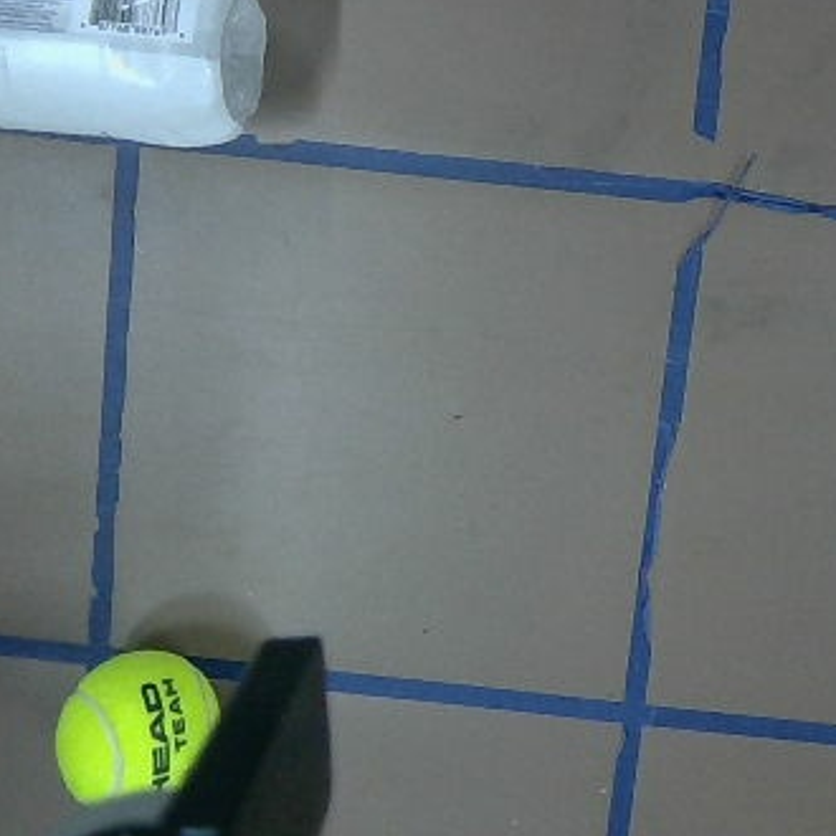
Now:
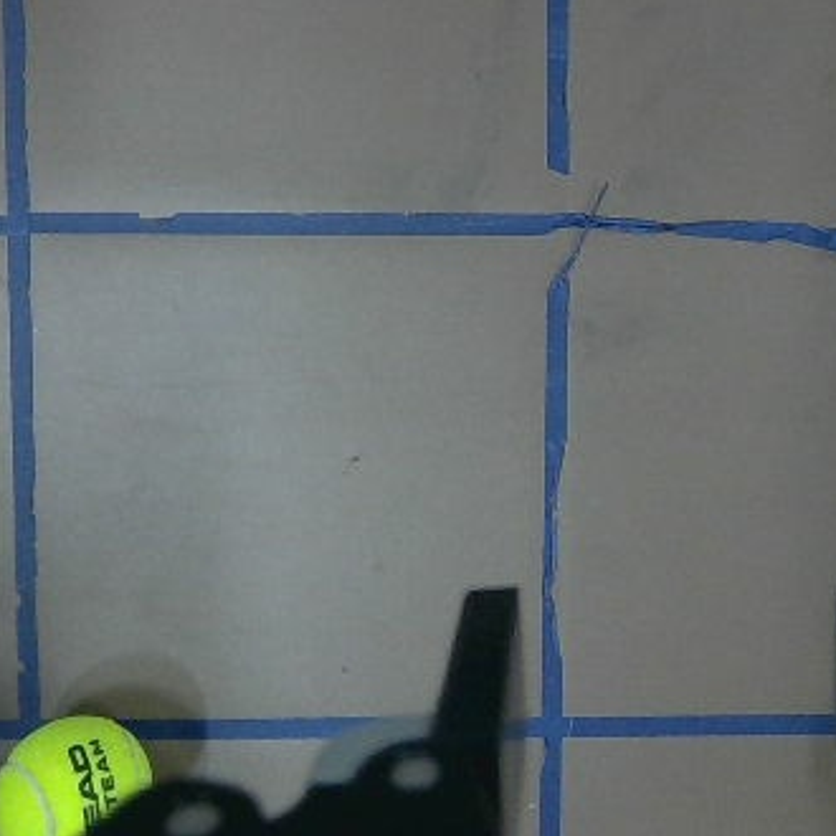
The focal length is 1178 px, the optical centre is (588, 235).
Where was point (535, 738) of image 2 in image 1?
[614, 723]
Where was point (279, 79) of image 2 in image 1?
[418, 9]
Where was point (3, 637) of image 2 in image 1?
[78, 560]
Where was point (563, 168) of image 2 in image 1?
[709, 133]
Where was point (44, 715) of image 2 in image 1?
[115, 644]
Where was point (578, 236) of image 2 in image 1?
[718, 208]
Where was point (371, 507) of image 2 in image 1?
[468, 469]
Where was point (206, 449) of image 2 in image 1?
[304, 391]
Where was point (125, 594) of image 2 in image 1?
[206, 530]
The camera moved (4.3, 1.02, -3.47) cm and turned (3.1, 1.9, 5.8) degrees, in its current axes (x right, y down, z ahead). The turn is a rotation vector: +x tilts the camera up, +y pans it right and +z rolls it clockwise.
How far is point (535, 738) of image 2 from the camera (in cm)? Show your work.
Match in image 1: (614, 723)
Lens distortion: small
Without the rotation = (614, 723) rotated by (-3.1, -1.9, -5.8) degrees = (629, 796)
Parallax in x = 629 - 535 = 94 px
Pixels from centre = 629 - 588 = 41 px
Depth = (focal length * move right - pixels from centre * move ahead) / parallax = (1178 * 4.3 - 41 * (-3.47)) / 94 = (5065.4 - (-142.27)) / 94 = 5207.67 / 94 = 55.4 cm
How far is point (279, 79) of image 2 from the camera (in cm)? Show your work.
Match in image 1: (418, 9)
Lens distortion: small
Without the rotation = (418, 9) rotated by (-3.1, -1.9, -5.8) degrees = (361, 93)
Parallax in x = 361 - 279 = 82 px
Pixels from centre = 361 - 588 = -227 px
Depth = (focal length * move right - pixels from centre * move ahead) / parallax = (1178 * 4.3 - (-227) * (-3.47)) / 82 = (5065.4 - 787.69) / 82 = 4277.71 / 82 = 52.2 cm
